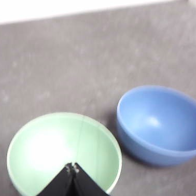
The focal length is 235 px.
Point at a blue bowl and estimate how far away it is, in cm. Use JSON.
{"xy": [164, 124], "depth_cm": 44.0}
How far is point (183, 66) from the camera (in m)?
0.621
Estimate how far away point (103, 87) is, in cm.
53.8
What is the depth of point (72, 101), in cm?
49.9
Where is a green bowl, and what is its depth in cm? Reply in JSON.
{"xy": [63, 153], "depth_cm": 38.3}
